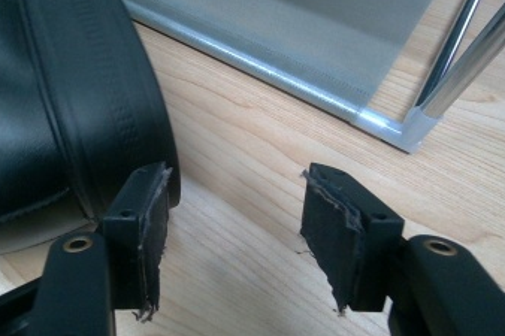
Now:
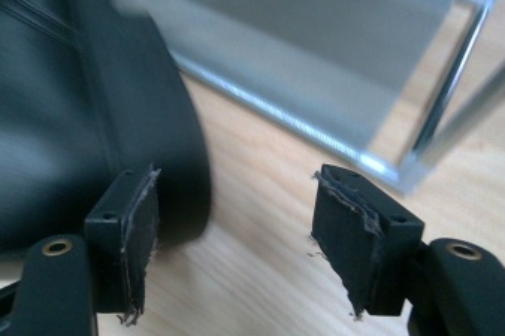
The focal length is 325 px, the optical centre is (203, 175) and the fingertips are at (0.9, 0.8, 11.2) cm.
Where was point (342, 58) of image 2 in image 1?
[340, 14]
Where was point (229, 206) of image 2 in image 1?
[216, 168]
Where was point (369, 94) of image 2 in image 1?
[370, 51]
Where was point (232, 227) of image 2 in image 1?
[218, 188]
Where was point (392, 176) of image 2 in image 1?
[395, 131]
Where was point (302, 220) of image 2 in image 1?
[297, 182]
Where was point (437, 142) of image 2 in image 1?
[440, 96]
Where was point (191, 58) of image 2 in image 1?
[169, 17]
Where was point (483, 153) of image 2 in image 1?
[495, 105]
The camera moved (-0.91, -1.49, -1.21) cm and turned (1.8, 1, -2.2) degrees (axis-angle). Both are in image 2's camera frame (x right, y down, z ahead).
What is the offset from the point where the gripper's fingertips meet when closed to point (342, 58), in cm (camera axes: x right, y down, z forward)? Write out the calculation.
Match in image 1: (340, 14)
Lens distortion: small
Without the rotation = (340, 14) rotated by (-1.8, -1, 2.2) degrees = (337, 33)
Disparity in y = 33 - 58 = -25 px
Pixels from centre = 33 - 175 = -142 px
Depth = (focal length · move down - pixels from centre · move ahead) / disparity = (325 · (-1.49) - (-142) · (-1.21)) / (-25) = (-484.25 - 171.82) / (-25) = -656.07 / (-25) = 26.2 cm
Right of the camera = (x - centre x) · depth / focal length = (342 - 203) · 26.2 / 325 = 11.2 cm
Down from the camera = (y - centre y) · depth / focal length = (58 - 175) · 26.2 / 325 = -9.4 cm
From the fingertips = (right, down, depth) - fingertips = (11.2, -9.4, 26.2) - (0.9, 0.8, 11.2) = (10.3, -10.2, 15.0) cm
If I closed now, would that point be between the fingertips? no
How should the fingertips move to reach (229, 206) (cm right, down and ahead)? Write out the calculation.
Match in image 1: (216, 168)
Lens distortion: small
Without the rotation = (216, 168) rotated by (-1.8, -1, 2.2) degrees = (210, 179)
Disparity in y = 179 - 206 = -27 px
Pixels from centre = 179 - 175 = 4 px
Depth = (focal length · move down - pixels from centre · move ahead) / disparity = (325 · (-1.49) - 4 · (-1.21)) / (-27) = (-484.25 - (-4.84)) / (-27) = -479.41 / (-27) = 17.8 cm
Right of the camera = (x - centre x) · depth / focal length = (229 - 203) · 17.8 / 325 = 1.4 cm
Down from the camera = (y - centre y) · depth / focal length = (206 - 175) · 17.8 / 325 = 1.7 cm
From the fingertips = (right, down, depth) - fingertips = (1.4, 1.7, 17.8) - (0.9, 0.8, 11.2) = (0.5, 0.9, 6.6) cm
If I closed now, would that point be between the fingertips? no
